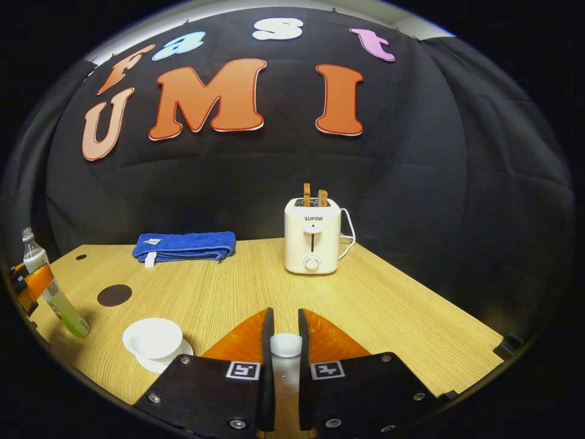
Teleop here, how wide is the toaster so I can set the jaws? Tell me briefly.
Edge to edge, the toaster spans 12.3 cm.

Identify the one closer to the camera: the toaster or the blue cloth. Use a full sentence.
Of the toaster and the blue cloth, the camera is closer to the toaster.

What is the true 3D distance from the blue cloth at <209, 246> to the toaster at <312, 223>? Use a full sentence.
In the real scene, the blue cloth at <209, 246> and the toaster at <312, 223> are separated by 33.6 cm, point to point.

